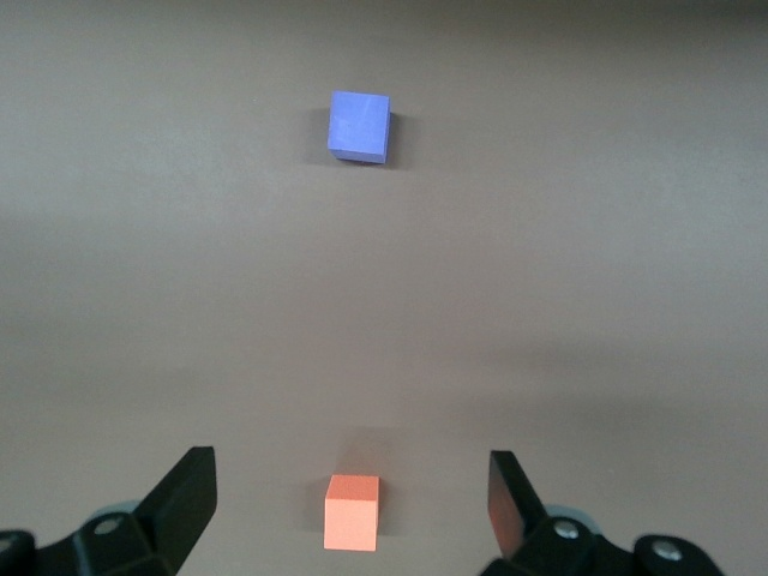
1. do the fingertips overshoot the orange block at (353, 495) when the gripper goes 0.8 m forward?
Yes.
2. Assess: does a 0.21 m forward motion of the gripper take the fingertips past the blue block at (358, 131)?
No.
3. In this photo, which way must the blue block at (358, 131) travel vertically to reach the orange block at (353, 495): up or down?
down
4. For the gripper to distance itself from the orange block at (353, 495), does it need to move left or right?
right
